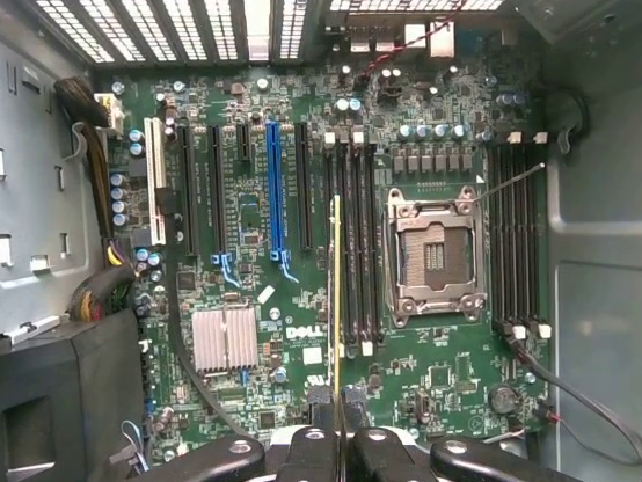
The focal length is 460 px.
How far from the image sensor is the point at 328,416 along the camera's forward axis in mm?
128

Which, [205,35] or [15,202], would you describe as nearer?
[15,202]

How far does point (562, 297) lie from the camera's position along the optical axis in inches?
13.46

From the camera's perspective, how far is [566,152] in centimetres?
33.1

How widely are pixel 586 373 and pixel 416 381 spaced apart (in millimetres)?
118

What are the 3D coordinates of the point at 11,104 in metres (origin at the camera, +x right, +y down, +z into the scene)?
(-0.145, -0.064, 0.210)

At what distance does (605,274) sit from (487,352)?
0.332 feet

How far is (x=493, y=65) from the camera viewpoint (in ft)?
1.135

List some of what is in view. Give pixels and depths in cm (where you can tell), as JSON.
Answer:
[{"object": "ram", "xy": [338, 304]}, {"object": "CPU socket", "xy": [437, 257], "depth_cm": 34.1}]

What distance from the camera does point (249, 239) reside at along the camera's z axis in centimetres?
32.7

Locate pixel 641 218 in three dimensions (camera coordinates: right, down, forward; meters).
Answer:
(0.189, -0.013, 0.270)

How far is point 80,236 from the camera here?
0.924ft

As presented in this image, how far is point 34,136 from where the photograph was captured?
23.1 centimetres

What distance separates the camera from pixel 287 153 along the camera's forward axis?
32.9 cm

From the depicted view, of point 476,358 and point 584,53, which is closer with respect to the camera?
point 584,53

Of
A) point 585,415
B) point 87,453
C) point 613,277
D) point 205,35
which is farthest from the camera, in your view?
point 585,415

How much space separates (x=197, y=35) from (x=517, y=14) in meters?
0.212

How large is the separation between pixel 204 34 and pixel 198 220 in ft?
0.398
